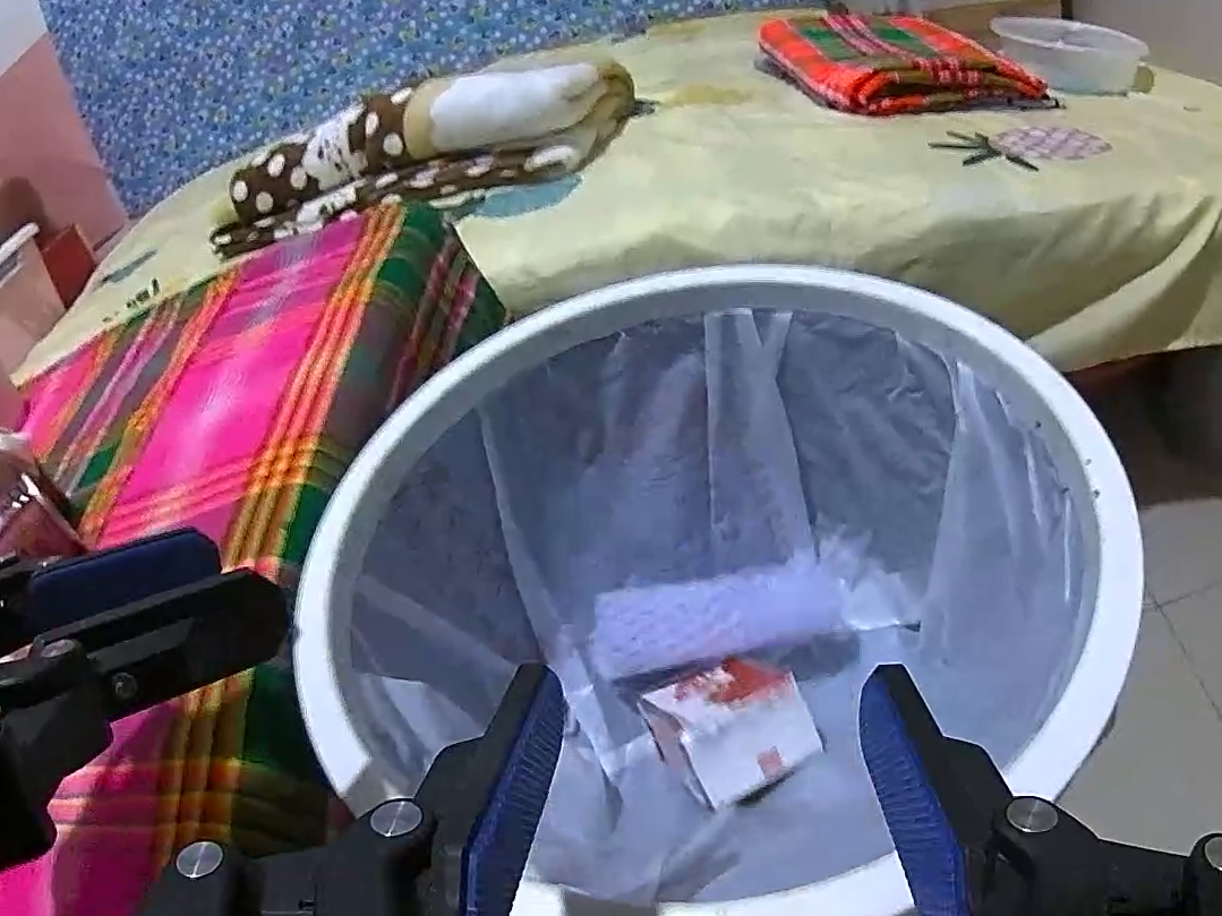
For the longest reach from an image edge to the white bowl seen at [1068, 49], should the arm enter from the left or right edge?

left

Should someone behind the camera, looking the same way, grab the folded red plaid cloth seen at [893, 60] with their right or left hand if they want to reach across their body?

left

